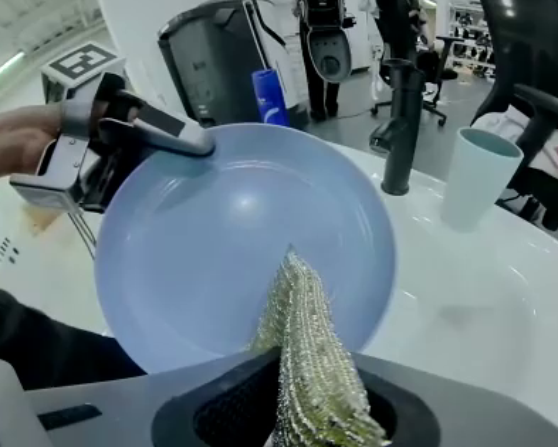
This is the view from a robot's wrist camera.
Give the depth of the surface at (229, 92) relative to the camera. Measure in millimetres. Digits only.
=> 1185
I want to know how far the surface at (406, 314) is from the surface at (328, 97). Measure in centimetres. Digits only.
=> 230.2
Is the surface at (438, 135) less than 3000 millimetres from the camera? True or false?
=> True.
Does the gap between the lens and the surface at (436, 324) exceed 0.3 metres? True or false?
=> False.
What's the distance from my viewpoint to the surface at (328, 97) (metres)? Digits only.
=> 1.997
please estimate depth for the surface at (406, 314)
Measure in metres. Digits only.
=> 0.194
